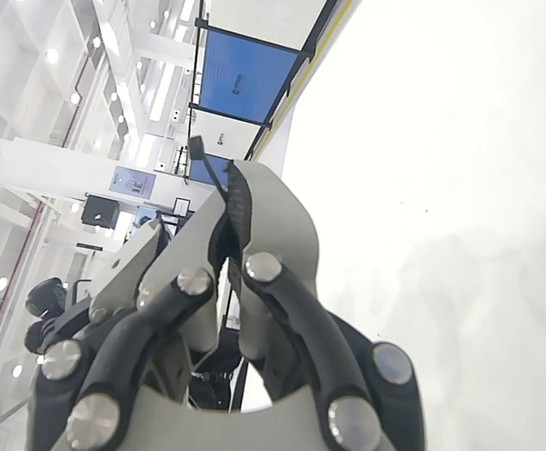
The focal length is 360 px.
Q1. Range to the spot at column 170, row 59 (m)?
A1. 6.39 metres.

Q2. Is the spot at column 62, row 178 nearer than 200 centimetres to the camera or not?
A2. No.

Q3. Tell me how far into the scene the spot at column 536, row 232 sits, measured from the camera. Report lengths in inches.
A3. 6 inches.

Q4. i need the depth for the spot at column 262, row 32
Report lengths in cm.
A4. 265 centimetres.

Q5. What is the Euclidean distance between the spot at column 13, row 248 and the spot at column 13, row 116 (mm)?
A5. 2600 millimetres.

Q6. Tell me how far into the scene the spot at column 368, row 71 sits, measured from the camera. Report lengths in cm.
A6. 35 centimetres.

